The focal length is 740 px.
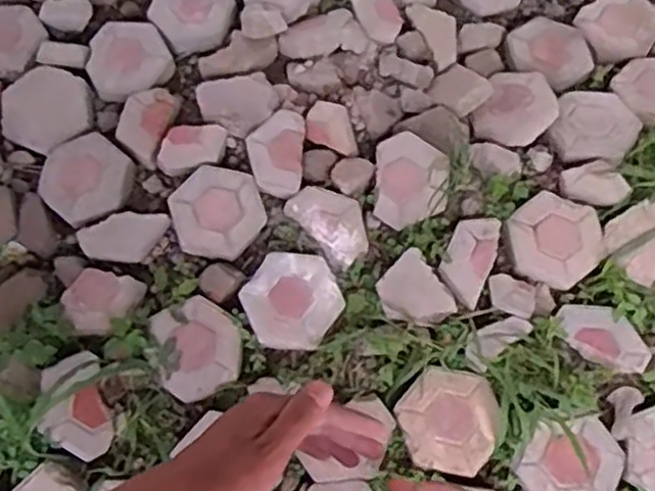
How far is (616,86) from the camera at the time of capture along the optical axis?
175.5cm

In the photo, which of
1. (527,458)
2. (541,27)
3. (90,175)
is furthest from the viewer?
(541,27)

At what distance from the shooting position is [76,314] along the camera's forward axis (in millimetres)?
1471

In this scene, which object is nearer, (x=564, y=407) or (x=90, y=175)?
(x=564, y=407)

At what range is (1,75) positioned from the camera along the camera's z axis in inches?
65.90

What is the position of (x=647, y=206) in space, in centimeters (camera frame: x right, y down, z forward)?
(67.3, -8.2, 156.3)

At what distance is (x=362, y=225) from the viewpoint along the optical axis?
62.42 inches

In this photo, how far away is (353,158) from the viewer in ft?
5.357

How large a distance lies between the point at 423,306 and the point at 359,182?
12.22 inches

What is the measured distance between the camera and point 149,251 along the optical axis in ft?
5.127

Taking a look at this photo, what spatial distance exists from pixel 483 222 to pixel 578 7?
672 mm

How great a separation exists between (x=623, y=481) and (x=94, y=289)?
1.105 m

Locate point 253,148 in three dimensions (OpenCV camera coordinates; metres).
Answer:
(-0.165, -0.218, 1.645)

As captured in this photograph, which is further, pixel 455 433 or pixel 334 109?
pixel 334 109

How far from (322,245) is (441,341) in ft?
1.055

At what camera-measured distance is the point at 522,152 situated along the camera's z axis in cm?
165.3

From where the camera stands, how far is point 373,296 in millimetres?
1538

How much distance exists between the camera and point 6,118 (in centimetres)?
164.8

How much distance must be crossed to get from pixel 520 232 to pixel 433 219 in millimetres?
188

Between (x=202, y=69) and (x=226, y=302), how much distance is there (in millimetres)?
572

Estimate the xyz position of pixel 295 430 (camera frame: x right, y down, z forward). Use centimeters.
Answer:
(-2.0, 11.8, 47.3)

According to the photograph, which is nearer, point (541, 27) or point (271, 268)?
point (271, 268)

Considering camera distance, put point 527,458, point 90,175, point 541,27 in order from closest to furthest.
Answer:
point 527,458 < point 90,175 < point 541,27
